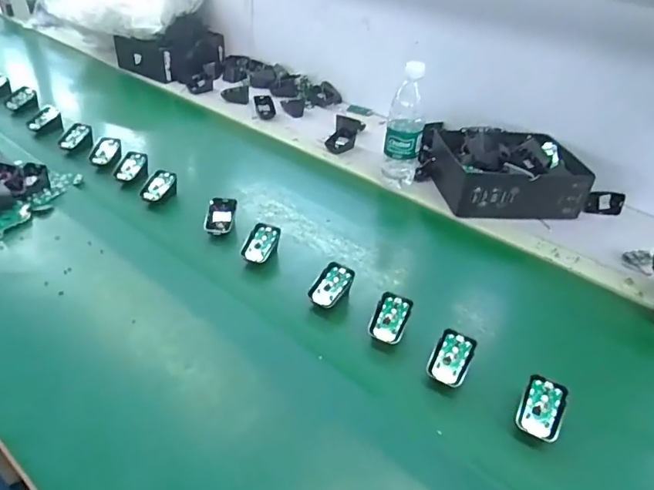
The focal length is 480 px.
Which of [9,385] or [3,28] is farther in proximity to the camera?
[3,28]

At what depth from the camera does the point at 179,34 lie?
1304 millimetres

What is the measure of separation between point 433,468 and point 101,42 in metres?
1.55

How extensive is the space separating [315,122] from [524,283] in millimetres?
614

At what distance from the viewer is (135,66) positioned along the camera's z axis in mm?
1313

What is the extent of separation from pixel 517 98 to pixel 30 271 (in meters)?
1.07

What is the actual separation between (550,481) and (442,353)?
17.1 centimetres

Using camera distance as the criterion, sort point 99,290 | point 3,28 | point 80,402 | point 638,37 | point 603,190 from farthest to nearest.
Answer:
point 3,28, point 603,190, point 638,37, point 99,290, point 80,402

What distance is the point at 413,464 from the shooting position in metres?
0.50

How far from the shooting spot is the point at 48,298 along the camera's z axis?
25.63 inches

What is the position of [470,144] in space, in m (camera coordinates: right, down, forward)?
(0.270, -0.189, 0.894)

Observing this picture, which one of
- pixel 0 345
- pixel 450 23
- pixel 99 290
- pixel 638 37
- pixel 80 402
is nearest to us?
pixel 80 402

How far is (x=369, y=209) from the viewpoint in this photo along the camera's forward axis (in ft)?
3.04

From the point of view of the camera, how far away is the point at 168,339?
2.003ft

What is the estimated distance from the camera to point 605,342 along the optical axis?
0.67 meters

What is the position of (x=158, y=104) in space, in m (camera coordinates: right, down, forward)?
(-0.472, -0.394, 1.334)

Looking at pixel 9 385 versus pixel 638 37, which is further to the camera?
pixel 638 37

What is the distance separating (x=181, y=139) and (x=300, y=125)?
416 mm

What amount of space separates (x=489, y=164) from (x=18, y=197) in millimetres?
812

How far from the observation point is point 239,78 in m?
1.35

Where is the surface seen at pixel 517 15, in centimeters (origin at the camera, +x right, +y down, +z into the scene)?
(42.8, -51.4, 106.8)

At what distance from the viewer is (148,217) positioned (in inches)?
32.20

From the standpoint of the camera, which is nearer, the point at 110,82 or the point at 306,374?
the point at 306,374
